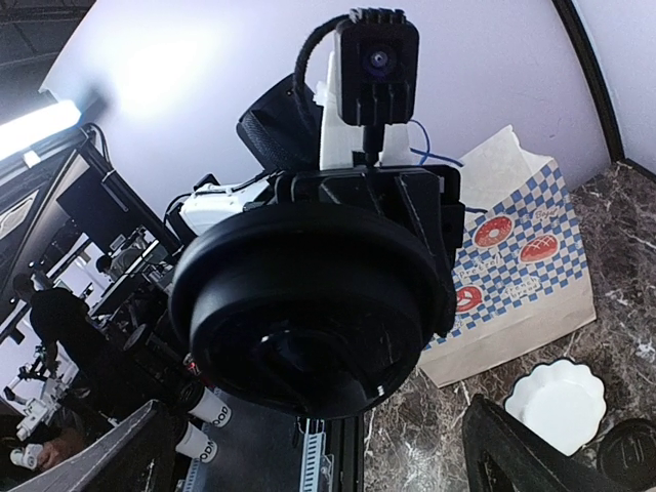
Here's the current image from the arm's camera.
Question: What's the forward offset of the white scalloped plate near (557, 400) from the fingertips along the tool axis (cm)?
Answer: 17.8

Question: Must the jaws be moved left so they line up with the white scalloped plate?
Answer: no

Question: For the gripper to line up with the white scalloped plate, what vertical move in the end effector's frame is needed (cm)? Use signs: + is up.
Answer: -25.3

